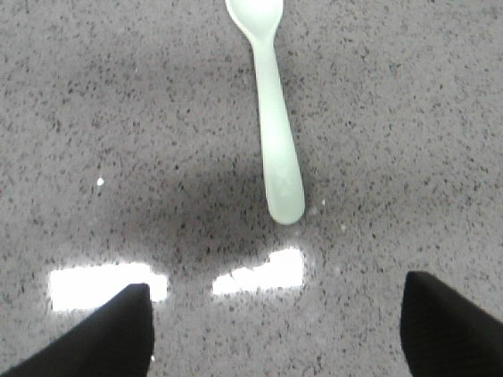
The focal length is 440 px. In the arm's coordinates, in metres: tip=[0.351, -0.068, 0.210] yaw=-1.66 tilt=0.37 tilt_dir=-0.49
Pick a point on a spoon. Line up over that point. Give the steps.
Spoon: pixel (256, 17)
Going straight down, the gripper lands at: (235, 238)
Offset right in the image ≈ 0.010 m
Offset up in the image ≈ 0.123 m
Image right, in the arm's axes = (cos(yaw), sin(yaw)) = (cos(-1.66), sin(-1.66)) = (-0.089, -0.996)
Image up, in the arm's axes = (-sin(yaw), cos(yaw)) = (0.996, -0.089)
Move = offset right · image right + offset up · image up = 0.010 · (-0.089, -0.996) + 0.123 · (0.996, -0.089) = (0.122, -0.021) m
Target = tip + move = (0.351, -0.068) + (0.122, -0.021) = (0.473, -0.089) m
Distance to move = √(0.122² + (-0.021)²) = 0.124 m
Lined up before moving (within 0.02 m)? 0.124 ≥ 0.02, so no
